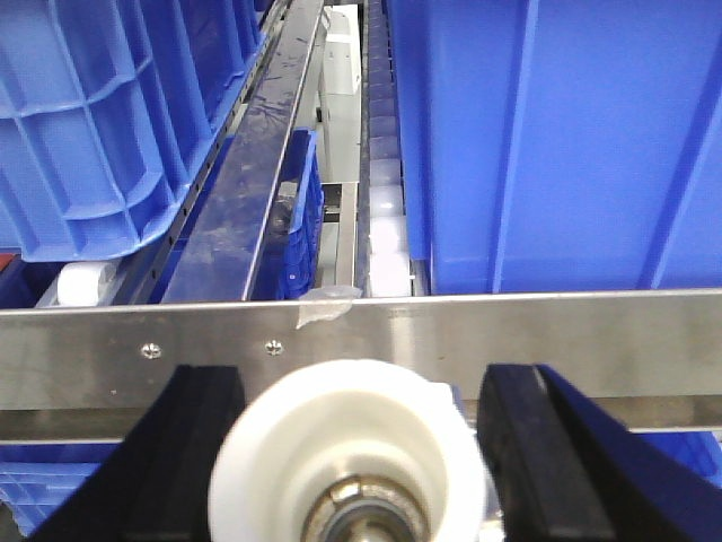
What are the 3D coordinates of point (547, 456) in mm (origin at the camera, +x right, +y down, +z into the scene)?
(27, 30, 82)

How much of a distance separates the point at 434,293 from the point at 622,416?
12.2 centimetres

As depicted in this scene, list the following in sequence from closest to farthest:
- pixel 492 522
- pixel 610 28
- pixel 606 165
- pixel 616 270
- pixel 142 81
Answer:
pixel 492 522, pixel 610 28, pixel 606 165, pixel 616 270, pixel 142 81

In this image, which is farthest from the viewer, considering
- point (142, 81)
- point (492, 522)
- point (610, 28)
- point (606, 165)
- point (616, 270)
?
point (142, 81)

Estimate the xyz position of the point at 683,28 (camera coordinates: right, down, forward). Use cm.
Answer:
(10.7, -7.5, 18.8)

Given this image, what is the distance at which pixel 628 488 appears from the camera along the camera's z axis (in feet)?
0.234

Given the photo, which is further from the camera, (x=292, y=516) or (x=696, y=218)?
(x=696, y=218)

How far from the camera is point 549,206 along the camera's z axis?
0.764 ft

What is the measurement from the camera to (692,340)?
25.9 cm

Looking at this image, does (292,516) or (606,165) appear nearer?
(292,516)

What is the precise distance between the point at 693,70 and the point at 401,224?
15.5 centimetres

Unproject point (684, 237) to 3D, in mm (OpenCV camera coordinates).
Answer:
(138, -6, 239)

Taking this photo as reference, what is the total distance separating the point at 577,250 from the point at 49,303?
0.860ft

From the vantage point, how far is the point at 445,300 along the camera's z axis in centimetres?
25.0

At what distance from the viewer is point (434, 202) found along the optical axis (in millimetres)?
235

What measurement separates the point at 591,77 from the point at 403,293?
0.393 ft

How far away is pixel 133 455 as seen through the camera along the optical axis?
8.1 centimetres

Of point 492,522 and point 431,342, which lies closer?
point 492,522

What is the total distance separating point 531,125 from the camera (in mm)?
212

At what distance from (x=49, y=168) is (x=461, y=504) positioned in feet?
0.862

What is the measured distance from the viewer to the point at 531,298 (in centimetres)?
24.9

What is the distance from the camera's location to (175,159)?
0.326 metres

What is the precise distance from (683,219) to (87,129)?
10.54 inches
